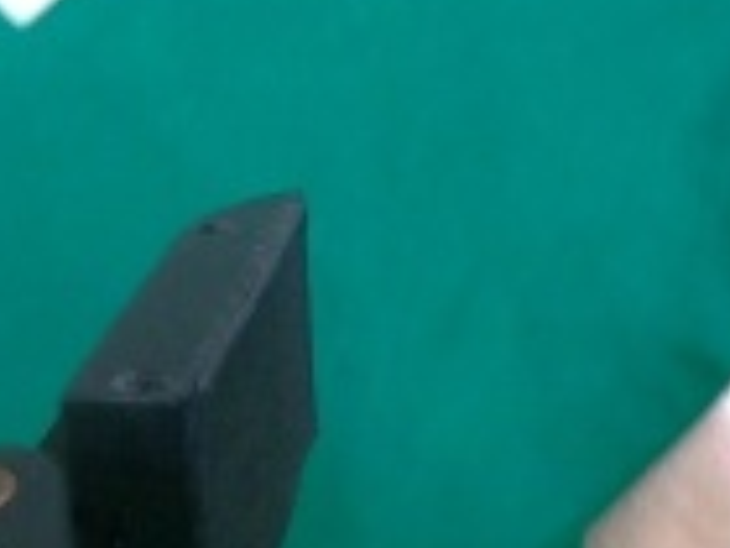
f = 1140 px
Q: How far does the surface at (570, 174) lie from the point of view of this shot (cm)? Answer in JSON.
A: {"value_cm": 16}
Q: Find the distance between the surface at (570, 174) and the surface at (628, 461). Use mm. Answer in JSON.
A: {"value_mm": 41}
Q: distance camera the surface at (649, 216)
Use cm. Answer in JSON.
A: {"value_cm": 15}
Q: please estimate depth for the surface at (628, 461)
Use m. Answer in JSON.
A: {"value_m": 0.15}
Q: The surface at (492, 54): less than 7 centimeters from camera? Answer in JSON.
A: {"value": false}
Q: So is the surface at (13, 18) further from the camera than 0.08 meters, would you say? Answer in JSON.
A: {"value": true}
